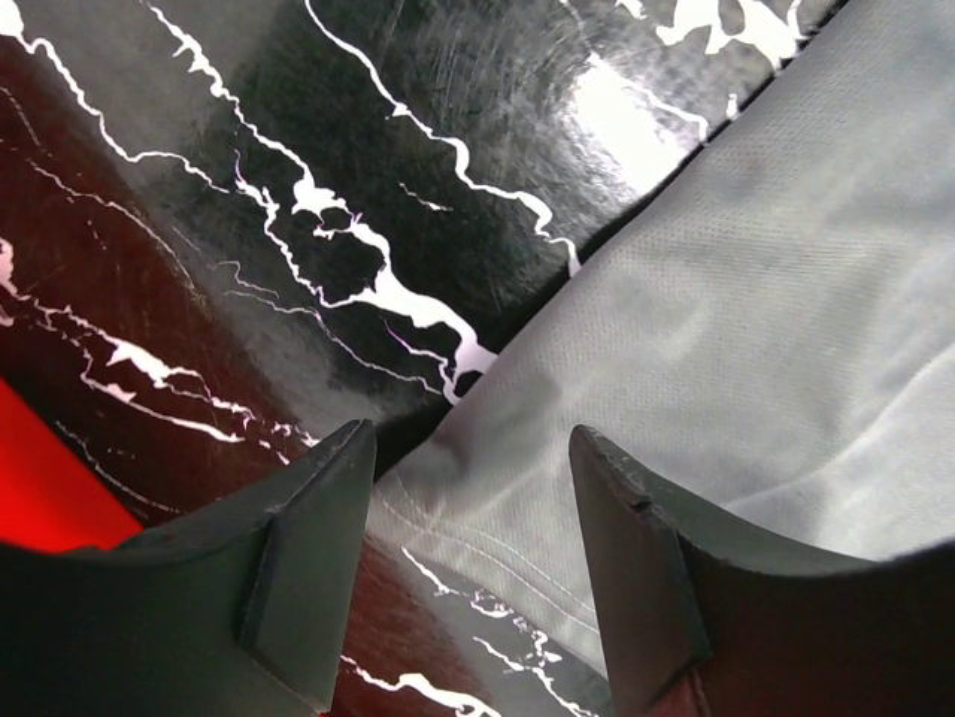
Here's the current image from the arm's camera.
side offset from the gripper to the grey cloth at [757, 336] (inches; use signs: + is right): 3.0
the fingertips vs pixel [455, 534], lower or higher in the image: higher
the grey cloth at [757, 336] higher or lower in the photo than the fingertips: higher
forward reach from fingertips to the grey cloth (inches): 1.0
